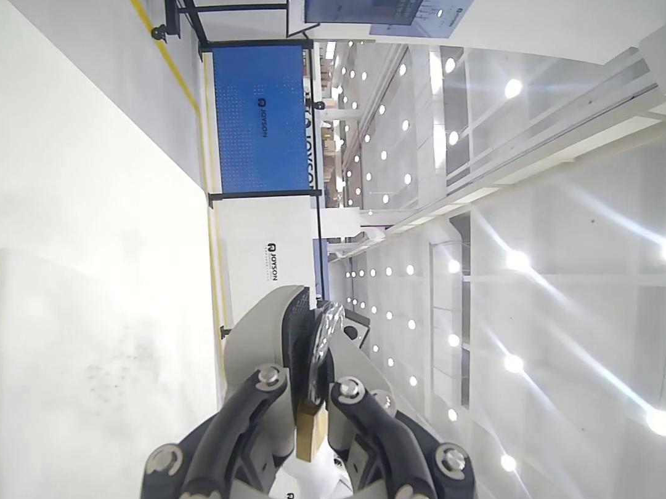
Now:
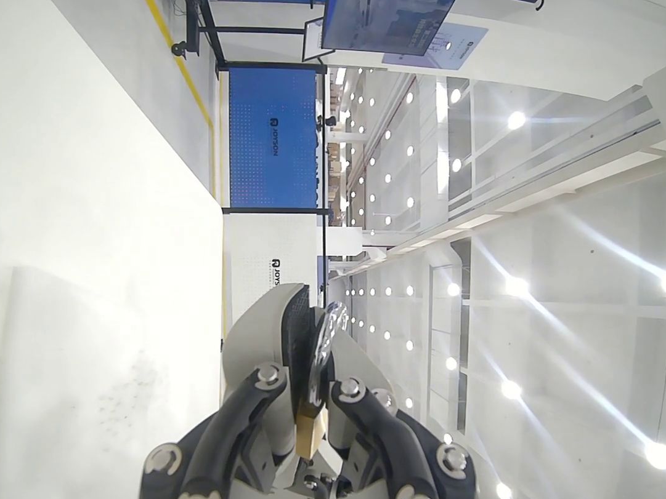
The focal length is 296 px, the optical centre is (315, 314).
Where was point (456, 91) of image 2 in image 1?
[451, 60]
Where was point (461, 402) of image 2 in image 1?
[465, 378]
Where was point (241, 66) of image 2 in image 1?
[224, 46]
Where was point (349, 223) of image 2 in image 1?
[346, 203]
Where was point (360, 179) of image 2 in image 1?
[356, 158]
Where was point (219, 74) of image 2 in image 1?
[202, 55]
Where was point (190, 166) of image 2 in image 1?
[179, 153]
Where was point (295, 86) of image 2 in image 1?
[281, 63]
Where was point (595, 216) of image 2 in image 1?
[595, 184]
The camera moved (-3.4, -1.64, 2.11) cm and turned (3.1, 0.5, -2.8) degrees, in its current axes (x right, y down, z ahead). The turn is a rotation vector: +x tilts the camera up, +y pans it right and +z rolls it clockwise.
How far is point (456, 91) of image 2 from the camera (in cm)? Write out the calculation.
Match in image 1: (451, 60)
Lens distortion: too large to triangulate
Depth ≈ 638.0 cm
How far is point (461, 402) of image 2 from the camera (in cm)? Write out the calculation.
Match in image 1: (465, 378)
Lens distortion: small
Corrected for the turn = (465, 378) rotated by (-3.1, -0.5, 2.8) degrees = (460, 402)
Parallax in x = 460 − 461 = -1 px, too small to triangulate
Depth ≈ 688.3 cm
